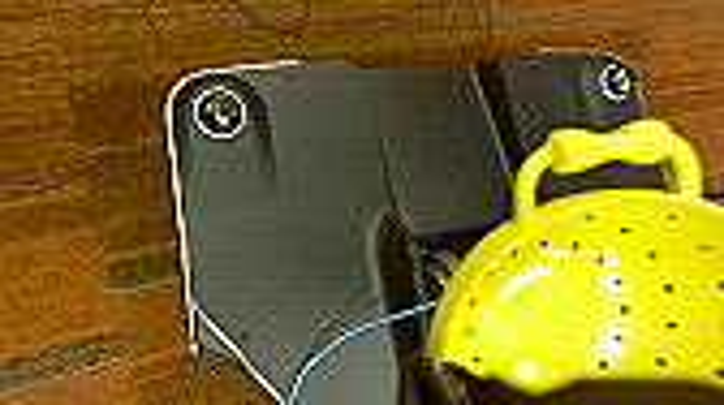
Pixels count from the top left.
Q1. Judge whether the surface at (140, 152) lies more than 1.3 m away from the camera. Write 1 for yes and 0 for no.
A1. 0

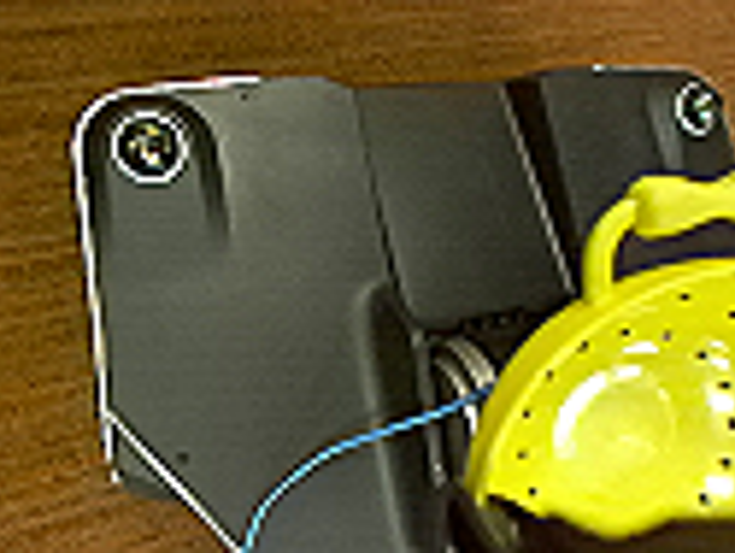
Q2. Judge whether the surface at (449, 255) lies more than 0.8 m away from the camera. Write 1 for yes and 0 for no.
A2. 0

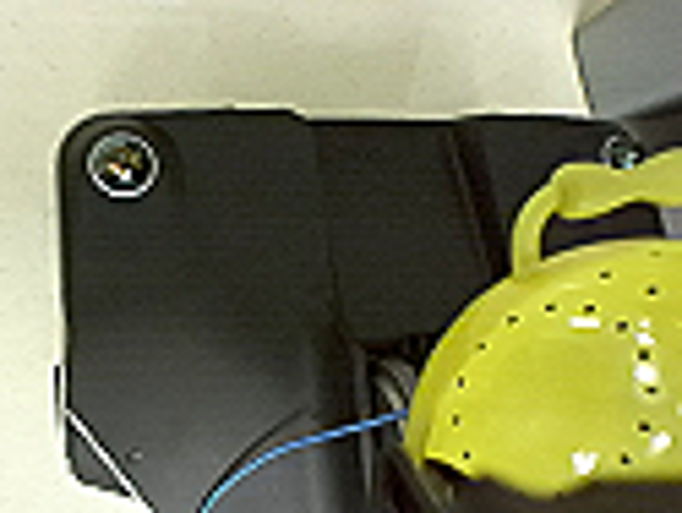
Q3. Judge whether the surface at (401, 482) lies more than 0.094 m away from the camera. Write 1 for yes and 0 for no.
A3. 1

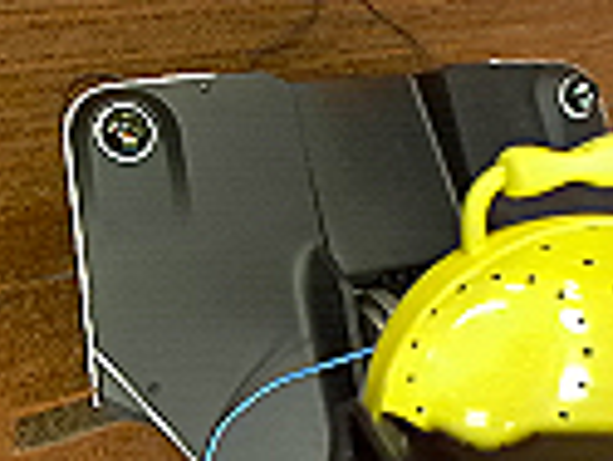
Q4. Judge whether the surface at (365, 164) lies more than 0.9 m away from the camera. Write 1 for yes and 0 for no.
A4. 0

